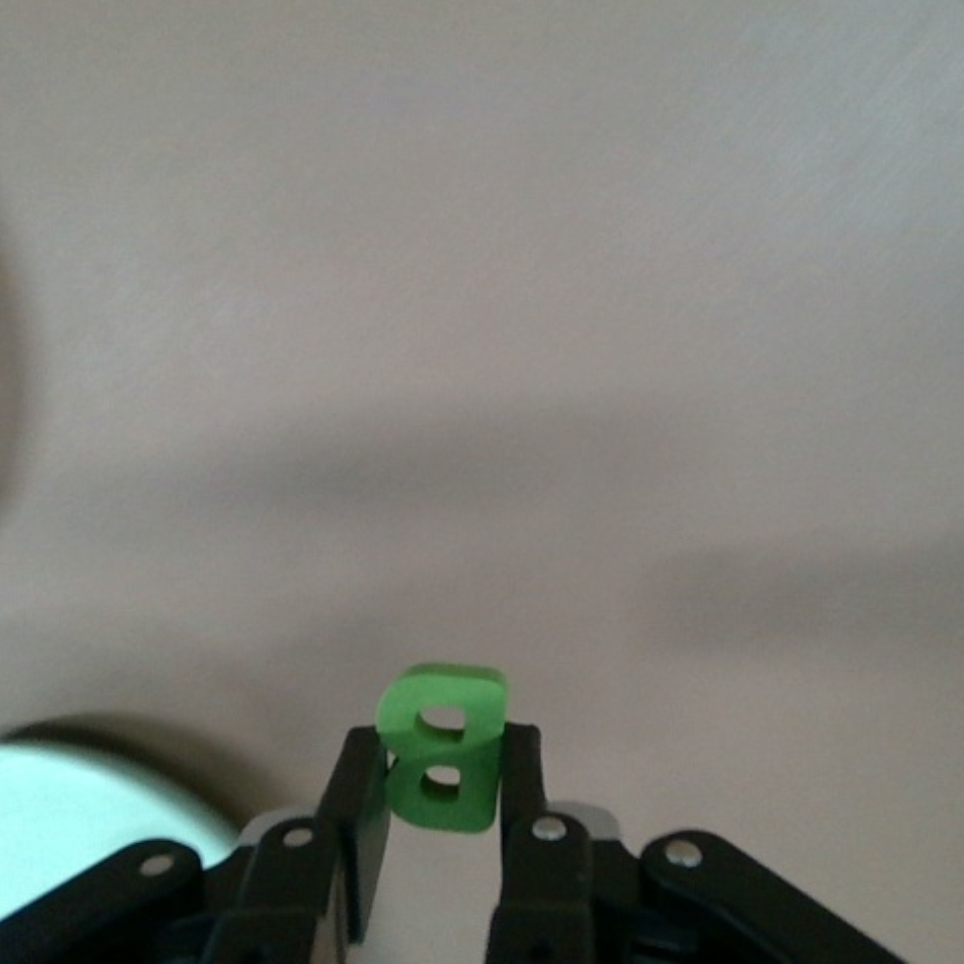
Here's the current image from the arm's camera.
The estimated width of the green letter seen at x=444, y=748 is 2.2 centimetres.
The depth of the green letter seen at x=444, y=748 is 14.7 centimetres.
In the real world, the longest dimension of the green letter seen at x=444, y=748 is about 3.2 centimetres.
